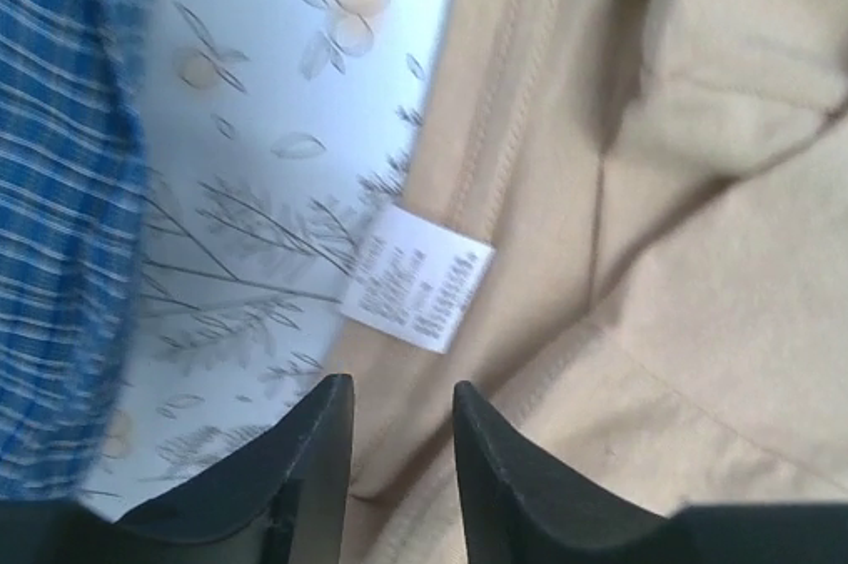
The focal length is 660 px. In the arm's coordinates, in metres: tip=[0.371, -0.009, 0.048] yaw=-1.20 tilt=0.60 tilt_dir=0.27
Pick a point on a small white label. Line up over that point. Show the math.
Small white label: pixel (419, 272)
Spot straight below the gripper: (392, 354)
Gap right in the picture ≈ 0.007 m
Gap up in the picture ≈ 0.023 m
Picture right, in the arm's axes = (cos(yaw), sin(yaw)) = (cos(-1.20), sin(-1.20)) = (0.362, -0.932)
Picture up, in the arm's axes = (-sin(yaw), cos(yaw)) = (0.932, 0.362)
Move = gap right · picture right + gap up · picture up = 0.007 · (0.362, -0.932) + 0.023 · (0.932, 0.362) = (0.024, 0.002) m
Goal = tip + move = (0.371, -0.009) + (0.024, 0.002) = (0.395, -0.007) m
Length of the move = √(0.024² + 0.002²) = 0.024 m
Already lined up (within 0.02 m)? 0.024 ≥ 0.02, so no
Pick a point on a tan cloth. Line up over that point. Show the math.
Tan cloth: pixel (690, 119)
Spot straight below the gripper: (392, 354)
Gap right in the picture ≈ 0.064 m
Gap up in the picture ≈ 0.061 m
Picture right, in the arm's axes = (cos(yaw), sin(yaw)) = (cos(-1.20), sin(-1.20)) = (0.362, -0.932)
Picture up, in the arm's axes = (-sin(yaw), cos(yaw)) = (0.932, 0.362)
Move = gap right · picture right + gap up · picture up = 0.064 · (0.362, -0.932) + 0.061 · (0.932, 0.362) = (0.080, -0.038) m
Goal = tip + move = (0.371, -0.009) + (0.080, -0.038) = (0.451, -0.047) m
Length of the move = √(0.080² + (-0.038)²) = 0.089 m
Already lined up (within 0.02 m)? 0.089 ≥ 0.02, so no
